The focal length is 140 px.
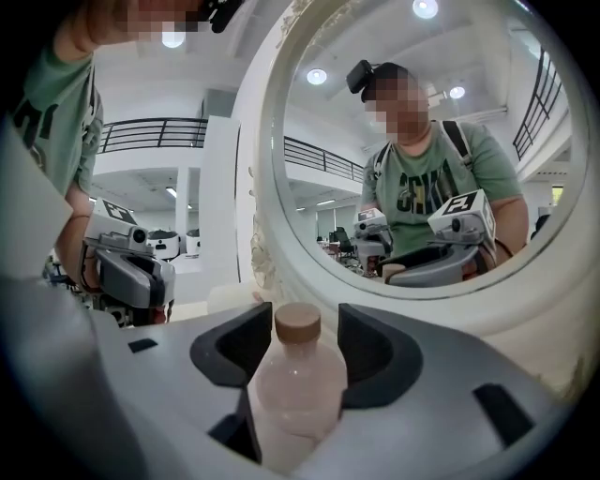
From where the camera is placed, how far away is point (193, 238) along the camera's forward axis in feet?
6.206

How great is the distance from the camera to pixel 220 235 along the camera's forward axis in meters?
0.920

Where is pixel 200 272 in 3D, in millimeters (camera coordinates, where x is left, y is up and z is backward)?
(702, -239, -843)

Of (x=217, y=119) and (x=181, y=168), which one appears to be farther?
(x=181, y=168)

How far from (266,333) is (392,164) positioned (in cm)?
59.6

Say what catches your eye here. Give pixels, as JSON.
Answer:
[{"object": "small clear bottle", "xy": [294, 381]}]

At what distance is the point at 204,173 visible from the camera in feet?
2.724

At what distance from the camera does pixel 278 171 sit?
28.8 centimetres

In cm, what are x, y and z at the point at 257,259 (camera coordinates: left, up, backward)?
(10.4, -5.0, -32.2)

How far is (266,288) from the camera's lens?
0.309 meters

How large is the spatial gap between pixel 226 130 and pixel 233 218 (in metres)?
0.722

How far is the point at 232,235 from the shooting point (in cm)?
96.8

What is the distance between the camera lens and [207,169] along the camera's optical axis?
839mm

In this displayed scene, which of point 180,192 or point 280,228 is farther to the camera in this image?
point 180,192

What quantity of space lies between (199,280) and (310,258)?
100.4 centimetres

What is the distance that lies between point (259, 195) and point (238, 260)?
842 millimetres

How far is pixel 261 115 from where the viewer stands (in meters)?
0.279

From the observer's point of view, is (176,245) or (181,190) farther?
(181,190)
